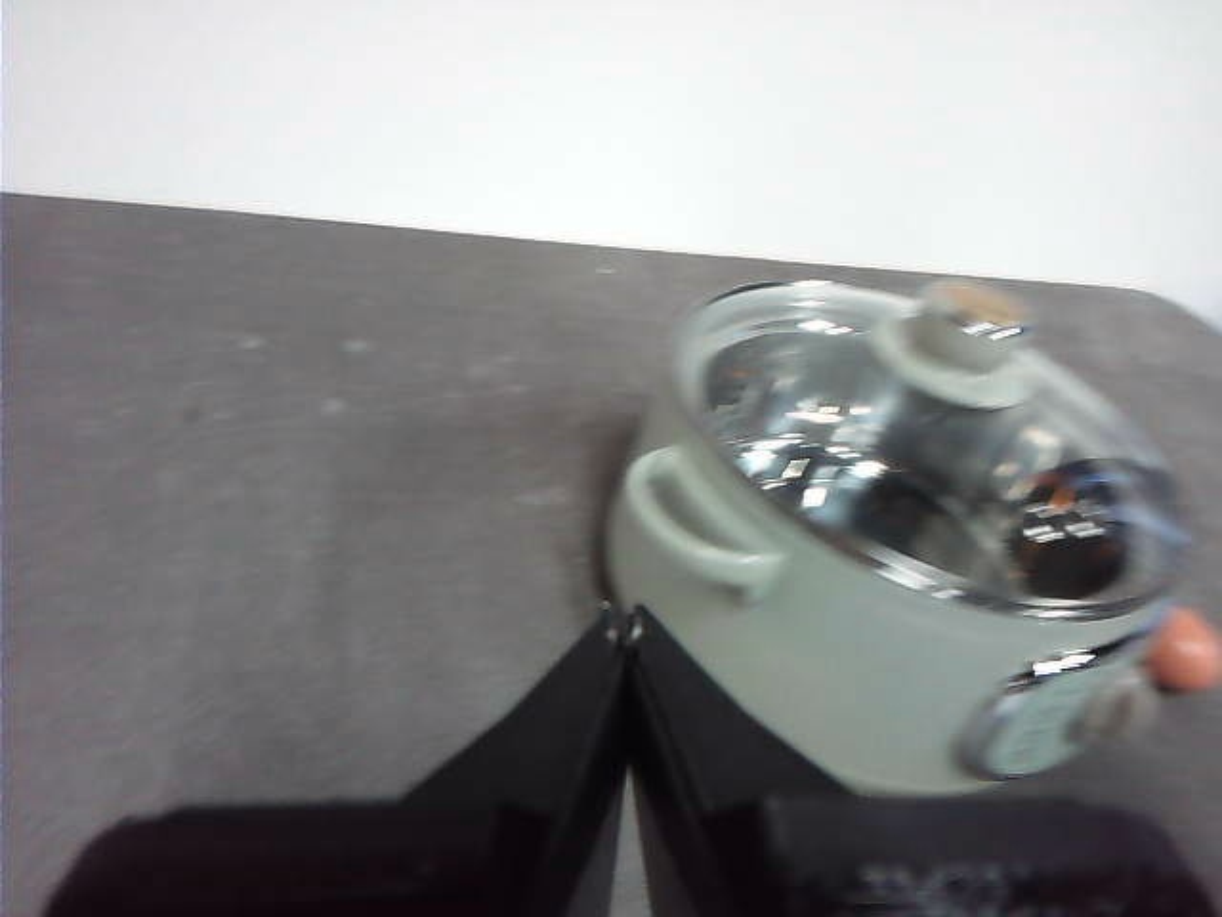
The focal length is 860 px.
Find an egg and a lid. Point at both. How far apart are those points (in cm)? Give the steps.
Egg: pixel (1188, 652), depth ≈ 48.0 cm
Lid: pixel (898, 461), depth ≈ 50.4 cm
Difference in the image plane ≈ 18.5 cm
Depth difference = 50.4 - 48.0 = 2.4 cm
Total distance = sqrt(difference in the image plane^2 + depth difference^2) = sqrt(18.5^2 + 2.4^2) = 18.7 cm
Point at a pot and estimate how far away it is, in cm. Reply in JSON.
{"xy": [802, 660], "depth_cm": 33.4}
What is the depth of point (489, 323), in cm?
65.0
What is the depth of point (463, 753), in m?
0.088
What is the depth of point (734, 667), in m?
0.354
